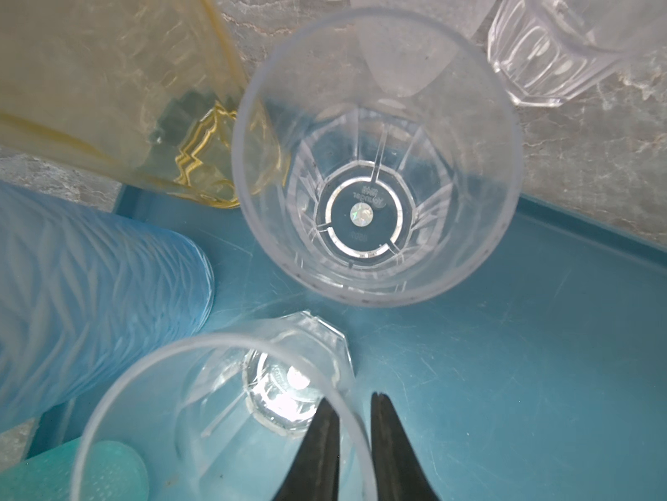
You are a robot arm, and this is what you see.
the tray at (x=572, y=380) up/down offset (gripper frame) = 2.0 inches down
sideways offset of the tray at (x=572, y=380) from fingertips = 5.1 inches right
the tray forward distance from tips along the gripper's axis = 2.0 inches
